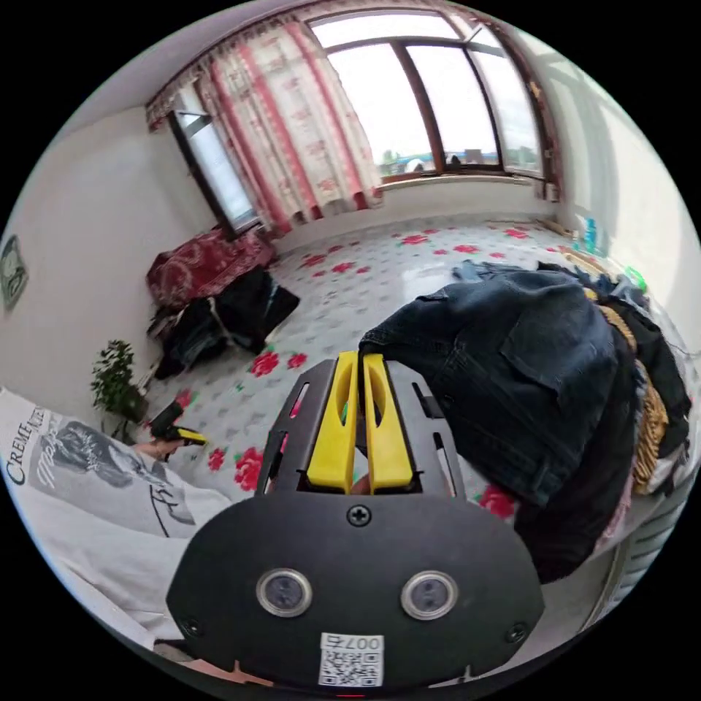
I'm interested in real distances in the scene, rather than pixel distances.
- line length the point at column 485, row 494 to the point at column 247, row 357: 91 cm
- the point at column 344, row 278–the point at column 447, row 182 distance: 113 cm
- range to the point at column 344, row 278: 104 cm
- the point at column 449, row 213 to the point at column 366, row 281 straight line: 108 cm
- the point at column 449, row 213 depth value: 127 cm
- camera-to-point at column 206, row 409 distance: 67 cm
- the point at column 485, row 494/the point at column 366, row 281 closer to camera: the point at column 485, row 494
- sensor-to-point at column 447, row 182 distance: 107 cm
